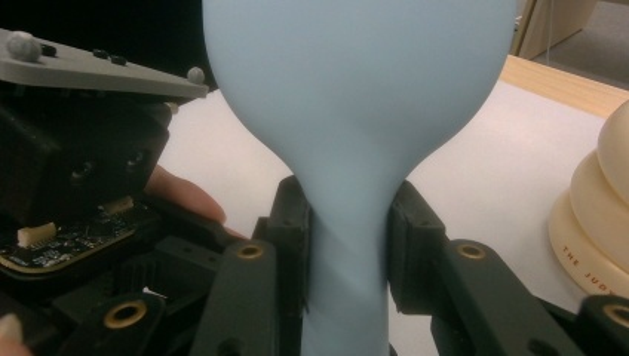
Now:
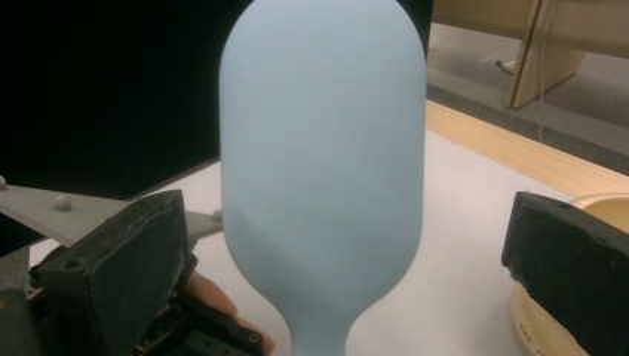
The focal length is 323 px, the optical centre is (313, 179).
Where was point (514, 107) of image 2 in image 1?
hidden
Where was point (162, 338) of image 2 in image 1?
[124, 239]
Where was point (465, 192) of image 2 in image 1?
[486, 118]
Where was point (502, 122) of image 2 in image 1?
hidden
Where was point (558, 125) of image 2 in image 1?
hidden
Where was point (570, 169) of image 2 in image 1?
[602, 97]
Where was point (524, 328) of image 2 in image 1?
[569, 250]
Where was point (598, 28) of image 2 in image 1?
out of view
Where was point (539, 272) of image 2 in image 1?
on the gripper
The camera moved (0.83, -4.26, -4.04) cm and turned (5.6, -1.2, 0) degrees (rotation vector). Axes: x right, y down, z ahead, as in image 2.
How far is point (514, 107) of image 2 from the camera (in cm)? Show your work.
Match in image 1: hidden, so can't triangulate
Depth ≈ 164.1 cm
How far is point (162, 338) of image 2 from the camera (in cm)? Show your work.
Match in image 1: (124, 239)
Lens distortion: small
Without the rotation = (124, 239) rotated by (-5.6, 1.2, 0) degrees = (129, 271)
Parallax in y = 271 − 338 = -67 px
Pixels from centre = 271 − 179 = 92 px
Depth = (focal length × move down − pixels from centre × move ahead) ÷ parallax = (323 × (-4.26) − 92 × (-4.04)) ÷ (-67) = (-1375.98 − (-371.68)) ÷ (-67) = -1004.3 ÷ (-67) = 15.0 cm
